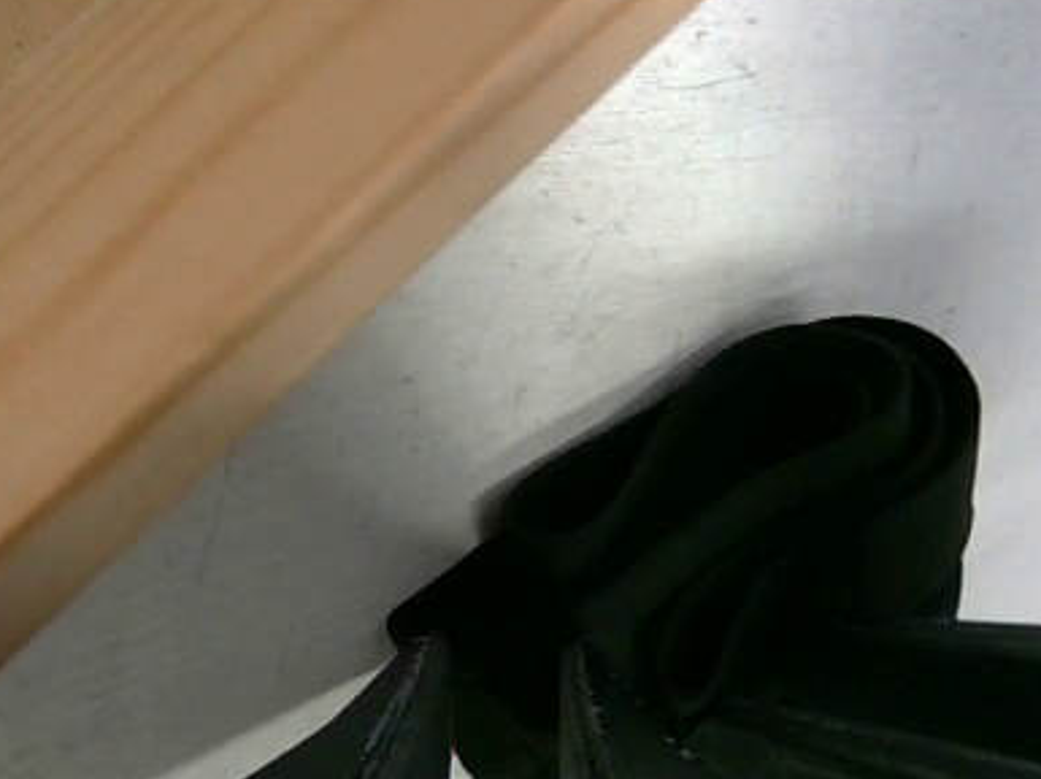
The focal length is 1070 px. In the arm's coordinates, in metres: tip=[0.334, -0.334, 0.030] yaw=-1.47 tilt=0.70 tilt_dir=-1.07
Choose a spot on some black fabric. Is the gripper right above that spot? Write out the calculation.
Black fabric: at (793, 488)
Spot straight below the gripper: (499, 649)
Error right in the image ≈ 0.041 m
Error up in the image ≈ 0.019 m
Image right, in the arm's axes = (cos(yaw), sin(yaw)) = (cos(-1.47), sin(-1.47)) = (0.101, -0.995)
Image up, in the arm's axes = (-sin(yaw), cos(yaw)) = (0.995, 0.101)
Move = error right × image right + error up × image up = 0.041 × (0.101, -0.995) + 0.019 × (0.995, 0.101) = (0.023, -0.039) m
Goal = tip + move = (0.334, -0.334) + (0.023, -0.039) = (0.357, -0.373) m
Distance to move = √(0.023² + (-0.039)²) = 0.045 m
Lined up (within 0.02 m)? 0.045 ≥ 0.02, so no
